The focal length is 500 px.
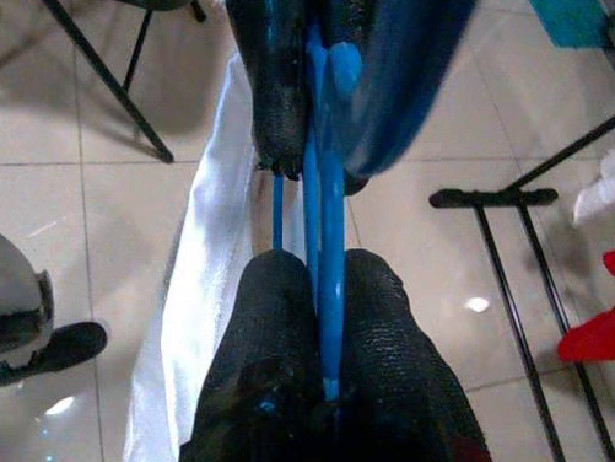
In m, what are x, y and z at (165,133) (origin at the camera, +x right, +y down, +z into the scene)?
(-0.291, -0.200, 0.996)

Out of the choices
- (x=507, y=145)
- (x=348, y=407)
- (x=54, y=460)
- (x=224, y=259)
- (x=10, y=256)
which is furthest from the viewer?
(x=507, y=145)

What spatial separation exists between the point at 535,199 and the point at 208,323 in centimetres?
117.0

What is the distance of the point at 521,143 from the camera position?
126.5 centimetres

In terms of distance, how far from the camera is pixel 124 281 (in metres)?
0.850

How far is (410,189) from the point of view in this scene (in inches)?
43.14

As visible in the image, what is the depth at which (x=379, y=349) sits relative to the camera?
0.212 feet

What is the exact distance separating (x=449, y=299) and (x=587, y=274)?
384mm

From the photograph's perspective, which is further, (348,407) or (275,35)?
(275,35)

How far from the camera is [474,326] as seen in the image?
1012 mm

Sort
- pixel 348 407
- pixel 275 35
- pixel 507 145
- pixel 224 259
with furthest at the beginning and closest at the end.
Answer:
pixel 507 145 > pixel 224 259 > pixel 275 35 > pixel 348 407

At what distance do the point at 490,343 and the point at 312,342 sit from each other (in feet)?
3.395

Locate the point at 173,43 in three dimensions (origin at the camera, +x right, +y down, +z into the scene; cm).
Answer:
(-30.0, -41.9, 109.0)

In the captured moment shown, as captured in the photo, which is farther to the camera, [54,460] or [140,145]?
[140,145]

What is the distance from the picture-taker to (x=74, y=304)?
0.815m

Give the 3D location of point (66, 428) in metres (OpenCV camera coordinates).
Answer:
(-0.370, 0.303, 0.736)

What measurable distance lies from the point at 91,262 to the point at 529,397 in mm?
876

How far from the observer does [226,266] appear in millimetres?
167

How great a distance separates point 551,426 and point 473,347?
20.9 cm

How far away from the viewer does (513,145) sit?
4.109ft

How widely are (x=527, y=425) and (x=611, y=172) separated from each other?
1.626 ft

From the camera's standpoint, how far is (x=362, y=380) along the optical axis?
2.44 inches

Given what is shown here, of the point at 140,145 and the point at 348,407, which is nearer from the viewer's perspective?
the point at 348,407
